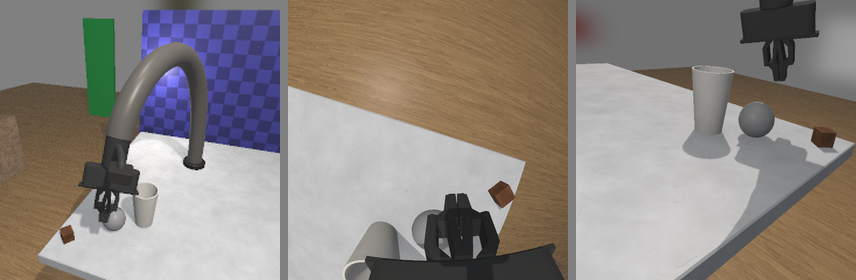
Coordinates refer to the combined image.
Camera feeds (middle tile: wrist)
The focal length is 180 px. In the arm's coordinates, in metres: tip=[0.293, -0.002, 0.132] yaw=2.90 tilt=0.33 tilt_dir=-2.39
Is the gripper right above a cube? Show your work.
Cube: pixel (501, 194)
Spot straight below the gripper: (439, 178)
Gap right in the picture: about 0.092 m
Gap up in the picture: about -0.027 m
Picture right, in the arm's axes = (cos(yaw), sin(yaw)) = (cos(2.90), sin(2.90)) = (-0.971, 0.239)
Picture up, in the arm's axes = (-sin(yaw), cos(yaw)) = (-0.239, -0.971)
Move = gap right * picture right + gap up * picture up = 0.092 * (-0.971, 0.239) + (-0.027) * (-0.239, -0.971) = (-0.083, 0.048) m
New position = tip + move = (0.293, -0.002) + (-0.083, 0.048) = (0.210, 0.046) m
Length of the move = sqrt((-0.083)^2 + 0.048^2) = 0.096 m
Lined up (within 0.02 m)? 0.096 >= 0.02, so no
